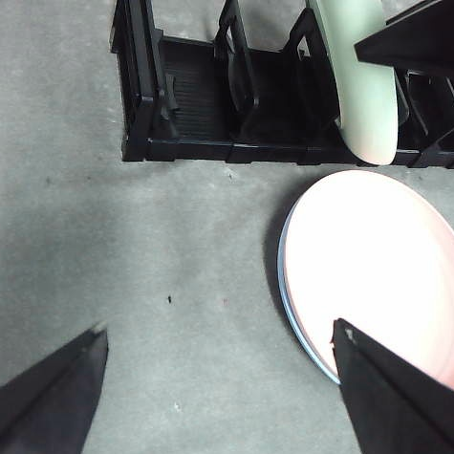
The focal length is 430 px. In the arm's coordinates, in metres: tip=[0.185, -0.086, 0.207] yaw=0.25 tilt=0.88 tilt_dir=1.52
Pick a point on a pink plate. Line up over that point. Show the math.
Pink plate: pixel (372, 258)
Spot straight below the gripper: (126, 401)
Error right in the picture: about 0.210 m
Error up in the picture: about 0.127 m
Picture right, in the arm's axes = (cos(yaw), sin(yaw)) = (cos(0.25), sin(0.25)) = (0.969, 0.247)
Picture up, in the arm's axes = (-sin(yaw), cos(yaw)) = (-0.247, 0.969)
Move = error right * picture right + error up * picture up = 0.210 * (0.969, 0.247) + 0.127 * (-0.247, 0.969) = (0.172, 0.175) m
New position = tip + move = (0.185, -0.086) + (0.172, 0.175) = (0.357, 0.089) m
Distance to move = sqrt(0.172^2 + 0.175^2) = 0.245 m
Already lined up (within 0.02 m)? 0.245 >= 0.02, so no
